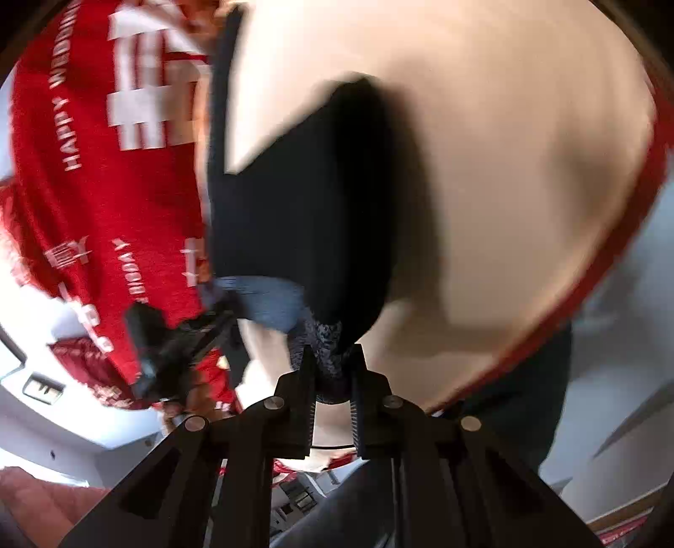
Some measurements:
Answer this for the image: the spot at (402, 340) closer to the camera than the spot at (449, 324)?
no
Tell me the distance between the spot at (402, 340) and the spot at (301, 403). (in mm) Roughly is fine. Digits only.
86
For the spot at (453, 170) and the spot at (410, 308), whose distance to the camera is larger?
spot at (410, 308)
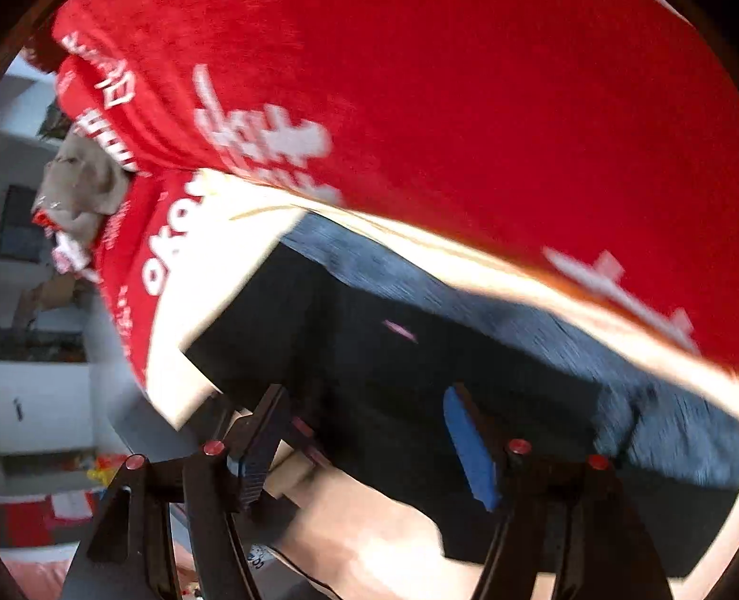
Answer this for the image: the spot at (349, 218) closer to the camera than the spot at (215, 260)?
yes
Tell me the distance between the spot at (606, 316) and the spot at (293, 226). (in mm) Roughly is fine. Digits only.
332
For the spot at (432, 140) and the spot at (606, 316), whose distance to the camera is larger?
spot at (606, 316)
